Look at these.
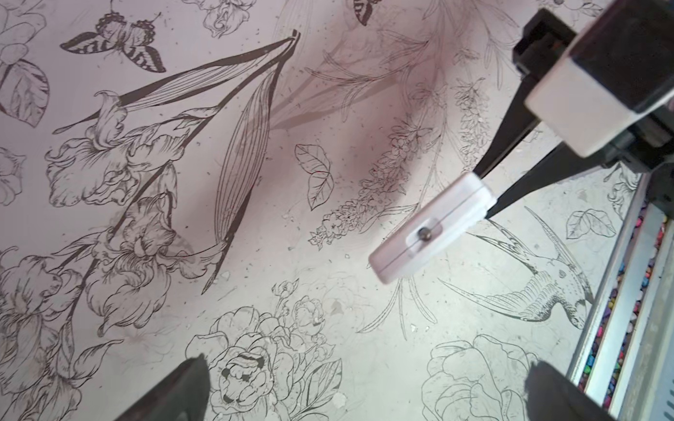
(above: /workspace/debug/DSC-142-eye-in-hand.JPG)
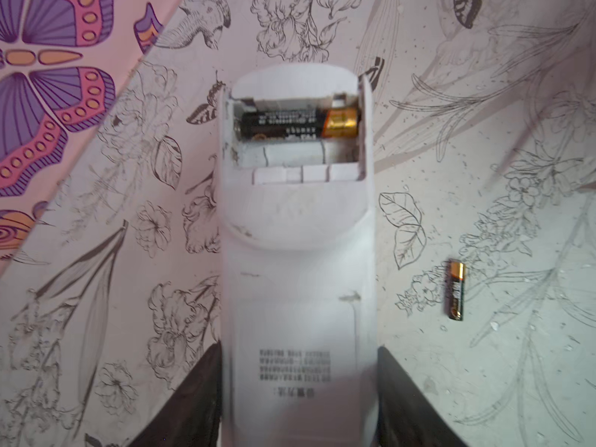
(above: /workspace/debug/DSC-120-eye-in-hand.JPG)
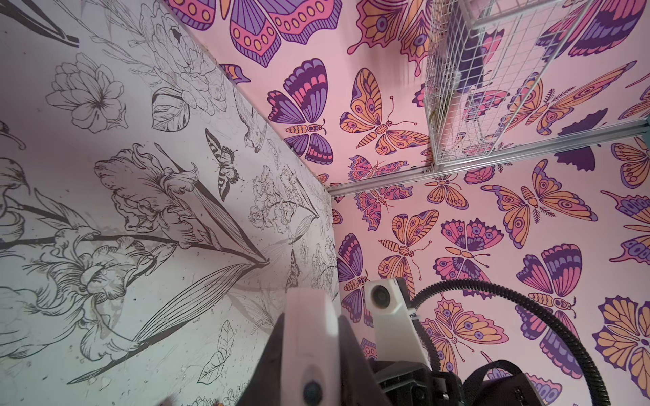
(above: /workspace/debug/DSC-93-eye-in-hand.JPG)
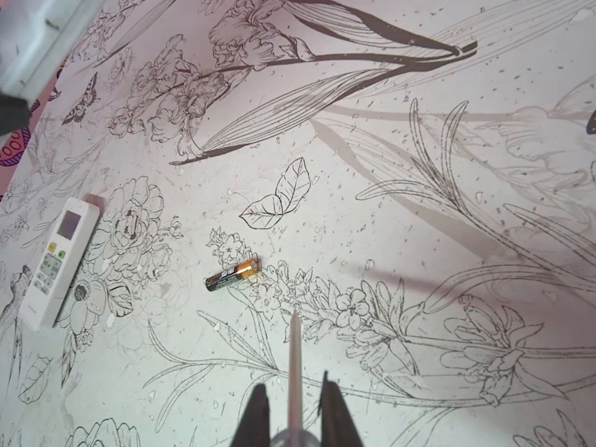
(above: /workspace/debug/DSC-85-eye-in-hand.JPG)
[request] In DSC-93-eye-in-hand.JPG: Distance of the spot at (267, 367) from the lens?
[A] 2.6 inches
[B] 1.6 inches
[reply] A
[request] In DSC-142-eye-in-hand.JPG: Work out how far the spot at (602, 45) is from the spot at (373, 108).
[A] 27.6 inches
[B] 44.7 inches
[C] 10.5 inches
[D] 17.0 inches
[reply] C
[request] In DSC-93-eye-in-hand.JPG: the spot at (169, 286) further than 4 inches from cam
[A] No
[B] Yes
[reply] B
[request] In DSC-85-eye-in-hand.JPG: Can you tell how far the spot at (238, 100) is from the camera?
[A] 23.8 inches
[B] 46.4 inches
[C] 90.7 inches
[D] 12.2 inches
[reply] D
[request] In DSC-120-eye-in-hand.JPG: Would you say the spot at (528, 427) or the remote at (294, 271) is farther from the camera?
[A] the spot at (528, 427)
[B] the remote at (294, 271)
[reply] A
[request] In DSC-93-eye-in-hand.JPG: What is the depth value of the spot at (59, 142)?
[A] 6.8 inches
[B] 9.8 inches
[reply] A
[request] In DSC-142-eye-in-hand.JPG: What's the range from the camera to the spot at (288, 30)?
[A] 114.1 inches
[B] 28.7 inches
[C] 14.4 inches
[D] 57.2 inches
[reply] C
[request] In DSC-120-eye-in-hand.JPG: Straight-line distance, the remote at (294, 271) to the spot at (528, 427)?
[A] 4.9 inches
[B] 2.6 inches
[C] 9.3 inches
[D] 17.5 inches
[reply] C
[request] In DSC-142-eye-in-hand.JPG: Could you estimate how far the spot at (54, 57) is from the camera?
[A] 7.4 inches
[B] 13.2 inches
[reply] B
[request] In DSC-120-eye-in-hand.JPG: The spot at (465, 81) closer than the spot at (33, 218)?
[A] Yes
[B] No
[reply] A
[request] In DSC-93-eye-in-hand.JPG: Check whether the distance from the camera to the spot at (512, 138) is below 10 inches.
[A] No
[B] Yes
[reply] A
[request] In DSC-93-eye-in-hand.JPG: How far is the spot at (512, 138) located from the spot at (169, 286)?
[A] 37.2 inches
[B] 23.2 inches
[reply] A
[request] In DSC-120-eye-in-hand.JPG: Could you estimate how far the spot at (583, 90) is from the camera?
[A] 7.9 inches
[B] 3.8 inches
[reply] A
